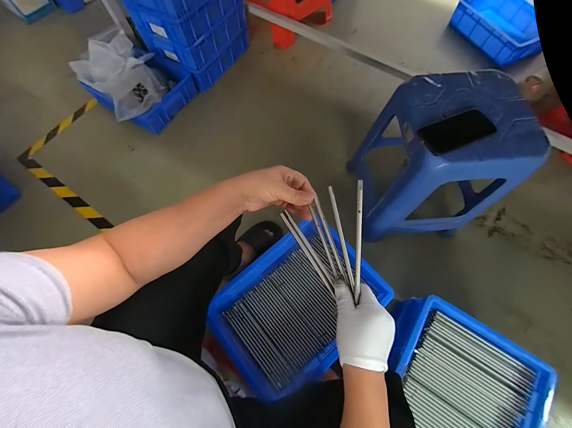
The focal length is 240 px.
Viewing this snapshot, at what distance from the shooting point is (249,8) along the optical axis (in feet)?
3.882

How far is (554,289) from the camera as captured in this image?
0.881 meters

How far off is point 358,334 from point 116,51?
1.503 metres

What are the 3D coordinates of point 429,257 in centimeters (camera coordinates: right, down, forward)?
(52.2, 15.7, 88.8)

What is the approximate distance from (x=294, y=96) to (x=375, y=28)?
0.550 meters

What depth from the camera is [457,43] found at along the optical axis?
4.492ft

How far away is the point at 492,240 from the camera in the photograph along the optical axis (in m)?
0.926

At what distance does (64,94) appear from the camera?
1.251 meters

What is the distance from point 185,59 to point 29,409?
1.261 meters

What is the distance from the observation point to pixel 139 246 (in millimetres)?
330

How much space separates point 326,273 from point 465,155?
0.418 metres

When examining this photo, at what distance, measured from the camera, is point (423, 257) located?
89.1 centimetres

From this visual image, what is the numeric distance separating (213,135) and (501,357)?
5.108ft

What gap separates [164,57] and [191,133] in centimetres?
40.3

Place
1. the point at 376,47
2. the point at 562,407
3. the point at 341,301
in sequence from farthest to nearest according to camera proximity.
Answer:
the point at 376,47 → the point at 562,407 → the point at 341,301

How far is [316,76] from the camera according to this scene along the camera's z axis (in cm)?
131.8

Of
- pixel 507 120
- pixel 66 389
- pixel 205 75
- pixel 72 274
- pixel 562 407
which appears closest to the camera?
pixel 66 389

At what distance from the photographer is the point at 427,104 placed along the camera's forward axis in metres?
0.593

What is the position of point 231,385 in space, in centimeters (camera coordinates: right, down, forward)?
(-12.0, 38.1, 54.2)

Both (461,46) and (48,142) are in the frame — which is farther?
(461,46)

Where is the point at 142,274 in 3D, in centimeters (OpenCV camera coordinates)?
(-20.0, 8.4, 34.0)

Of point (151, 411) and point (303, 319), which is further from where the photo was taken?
point (303, 319)

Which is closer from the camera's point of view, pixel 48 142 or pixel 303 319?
pixel 303 319
